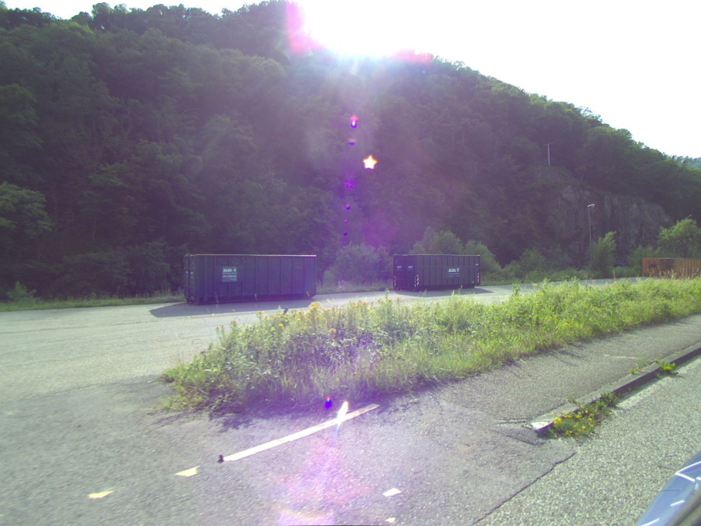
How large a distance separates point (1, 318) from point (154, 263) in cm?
4689

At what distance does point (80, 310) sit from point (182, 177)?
53639mm

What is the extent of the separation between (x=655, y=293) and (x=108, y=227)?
70.9 metres

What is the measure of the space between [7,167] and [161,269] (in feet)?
76.8

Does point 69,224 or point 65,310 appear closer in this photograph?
point 65,310

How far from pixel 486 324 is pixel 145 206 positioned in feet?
225

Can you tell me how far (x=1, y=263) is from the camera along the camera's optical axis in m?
58.3

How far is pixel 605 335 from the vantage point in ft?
26.4

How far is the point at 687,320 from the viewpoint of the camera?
1025 centimetres

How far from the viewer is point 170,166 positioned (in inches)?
2735

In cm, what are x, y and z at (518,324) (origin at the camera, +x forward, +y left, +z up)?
(791, -302, -106)

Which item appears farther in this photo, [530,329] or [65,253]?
[65,253]

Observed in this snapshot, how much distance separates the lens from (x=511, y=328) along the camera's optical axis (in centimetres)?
720

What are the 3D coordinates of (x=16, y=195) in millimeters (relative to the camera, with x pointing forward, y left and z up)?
(52483, 41131, 7944)

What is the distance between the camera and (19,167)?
193ft

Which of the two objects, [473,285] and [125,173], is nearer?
[473,285]

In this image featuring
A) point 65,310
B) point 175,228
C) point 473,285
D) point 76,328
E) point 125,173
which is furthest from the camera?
point 175,228

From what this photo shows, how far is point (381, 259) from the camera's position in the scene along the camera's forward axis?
4745 cm

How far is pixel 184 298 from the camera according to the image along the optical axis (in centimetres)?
2445

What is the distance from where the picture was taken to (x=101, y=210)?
6872cm

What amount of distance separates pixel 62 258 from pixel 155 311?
4696 cm

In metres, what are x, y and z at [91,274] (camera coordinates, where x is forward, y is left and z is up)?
(57.25, 34.56, -1.47)

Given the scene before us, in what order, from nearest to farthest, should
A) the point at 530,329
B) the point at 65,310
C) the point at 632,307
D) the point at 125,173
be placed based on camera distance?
the point at 530,329 → the point at 632,307 → the point at 65,310 → the point at 125,173
